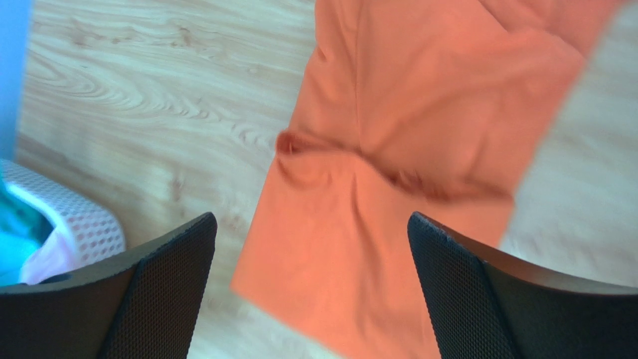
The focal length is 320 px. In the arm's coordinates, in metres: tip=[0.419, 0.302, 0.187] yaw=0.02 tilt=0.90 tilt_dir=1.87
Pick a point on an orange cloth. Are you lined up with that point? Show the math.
Orange cloth: pixel (439, 79)
Spot straight below the gripper: (374, 190)
Error right in the image: about 0.057 m
Error up in the image: about 0.099 m
Image right, in the arm's axes = (cos(yaw), sin(yaw)) = (cos(0.02), sin(0.02)) = (1.000, 0.020)
Image up, in the arm's axes = (-sin(yaw), cos(yaw)) = (-0.020, 1.000)
Move = error right * image right + error up * image up = 0.057 * (1.000, 0.020) + 0.099 * (-0.020, 1.000) = (0.055, 0.100) m
New position = tip + move = (0.419, 0.302) + (0.055, 0.100) = (0.474, 0.402) m
Length of the move = sqrt(0.055^2 + 0.100^2) = 0.114 m
Lined up (within 0.02 m)? 0.114 >= 0.02, so no
